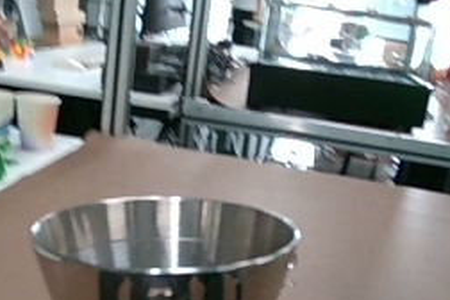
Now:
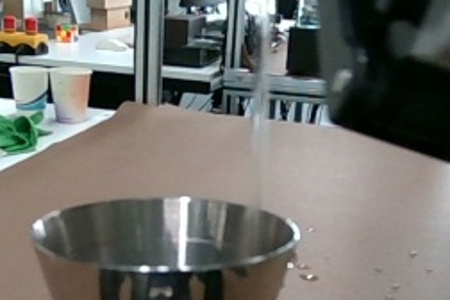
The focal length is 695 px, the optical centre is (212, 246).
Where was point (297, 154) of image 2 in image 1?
[267, 197]
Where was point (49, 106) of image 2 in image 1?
[13, 132]
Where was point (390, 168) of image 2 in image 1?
[357, 217]
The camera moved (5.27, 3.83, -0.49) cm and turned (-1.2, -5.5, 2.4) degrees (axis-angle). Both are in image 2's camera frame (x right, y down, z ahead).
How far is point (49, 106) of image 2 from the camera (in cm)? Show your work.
Match in image 1: (13, 132)
Lens distortion: small
Without the rotation = (13, 132) rotated by (1.2, 5.5, -2.4) degrees = (78, 127)
Shift in x = 78 - 49 = 29 px
Pixels from centre = 78 - 212 = -134 px
Depth = (focal length * move right - pixels from centre * move ahead) / shift = (695 * 5.27 - (-134) * (-0.49)) / 29 = (3662.65 - 65.66) / 29 = 3596.99 / 29 = 124.0 cm
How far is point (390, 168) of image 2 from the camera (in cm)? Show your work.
Match in image 1: (357, 217)
Lens distortion: small
Without the rotation = (357, 217) rotated by (1.2, 5.5, -2.4) degrees = (427, 194)
Shift in x = 427 - 390 = 37 px
Pixels from centre = 427 - 212 = 215 px
Depth = (focal length * move right - pixels from centre * move ahead) / shift = (695 * 5.27 - 215 * (-0.49)) / 37 = (3662.65 - (-105.35)) / 37 = 3768 / 37 = 101.8 cm
